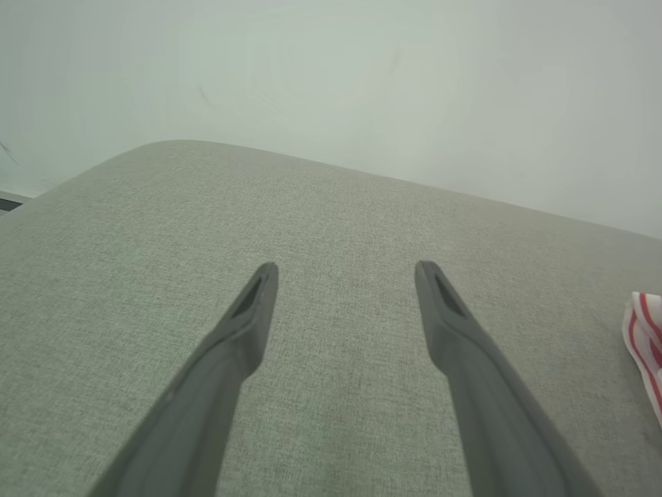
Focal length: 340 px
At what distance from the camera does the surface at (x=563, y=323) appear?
Approx. 24.2 cm
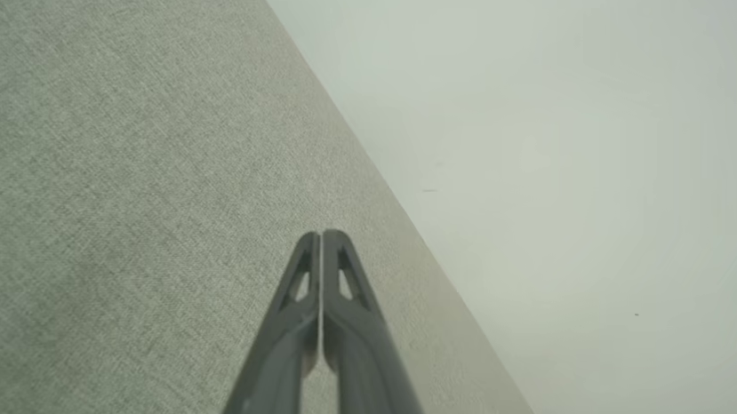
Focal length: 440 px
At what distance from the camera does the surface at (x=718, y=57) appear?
Approx. 57.3 cm
